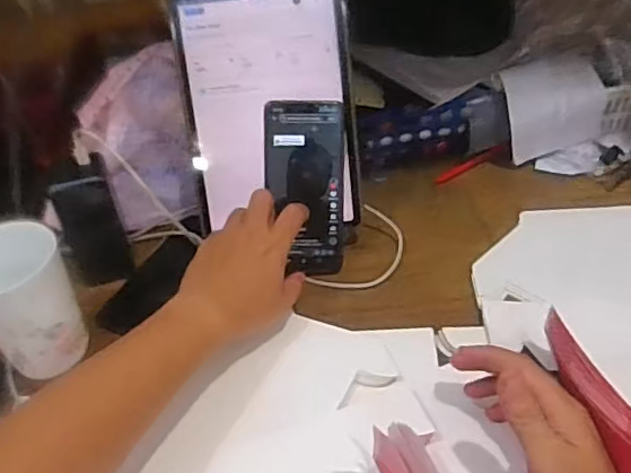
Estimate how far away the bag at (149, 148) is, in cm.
66.6
